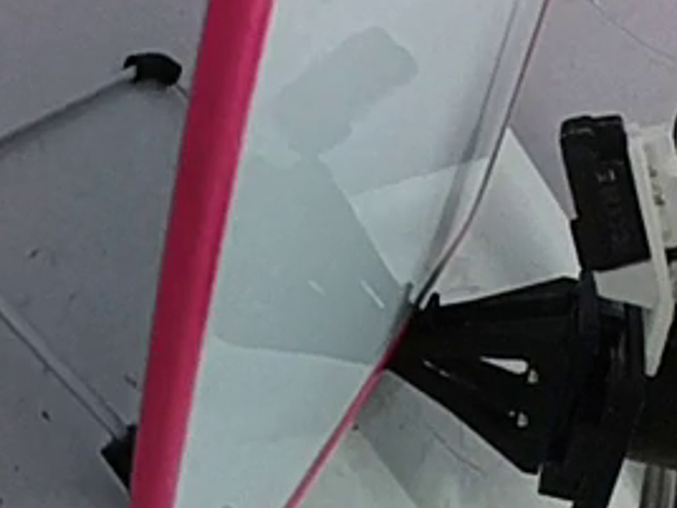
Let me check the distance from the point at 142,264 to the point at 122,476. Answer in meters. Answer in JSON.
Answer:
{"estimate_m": 0.079}
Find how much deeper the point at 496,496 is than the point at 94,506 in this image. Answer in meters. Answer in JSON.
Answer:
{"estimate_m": 0.169}
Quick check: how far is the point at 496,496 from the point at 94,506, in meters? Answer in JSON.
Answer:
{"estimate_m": 0.227}
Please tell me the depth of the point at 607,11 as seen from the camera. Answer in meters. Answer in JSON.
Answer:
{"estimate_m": 0.646}
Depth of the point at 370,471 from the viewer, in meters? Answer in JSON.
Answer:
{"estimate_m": 0.330}
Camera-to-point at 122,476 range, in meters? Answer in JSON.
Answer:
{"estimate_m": 0.239}
